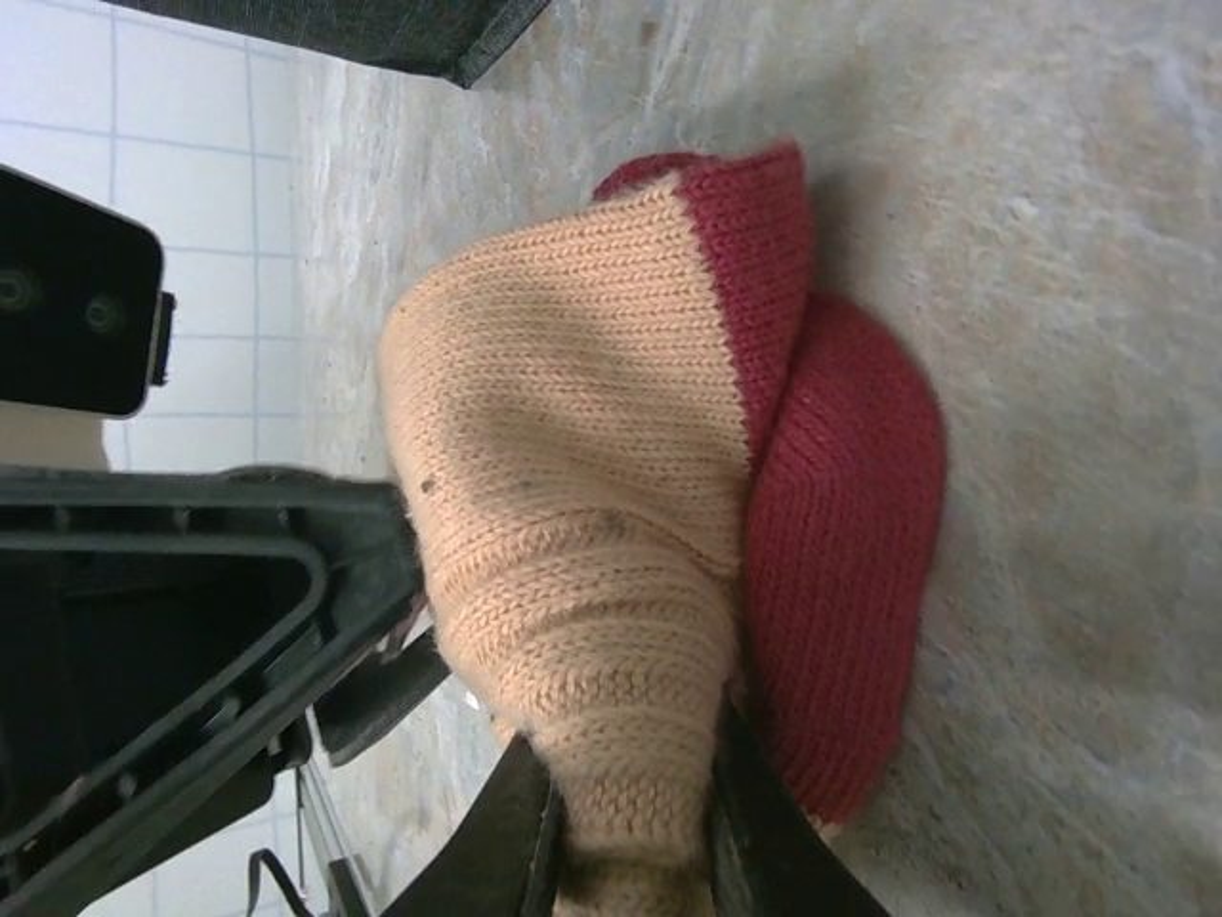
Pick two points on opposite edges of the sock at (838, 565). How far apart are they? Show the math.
Actual span ≈ 2.1 cm
Endpoints: (747, 549), (922, 581)
Span in pixels = sqrt((922 - 747)^2 + (581 - 549)^2) = 178 px
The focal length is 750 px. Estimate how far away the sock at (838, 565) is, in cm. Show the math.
Distance = focal length * actual span / span in pixels = 750 * 2.1 / 178 = 8.8 cm
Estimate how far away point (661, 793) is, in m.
0.07
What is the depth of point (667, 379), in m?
0.09
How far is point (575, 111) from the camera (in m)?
0.16
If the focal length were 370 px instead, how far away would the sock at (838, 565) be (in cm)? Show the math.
Distance = focal length * actual span / span in pixels = 370 * 2.1 / 178 = 4.4 cm
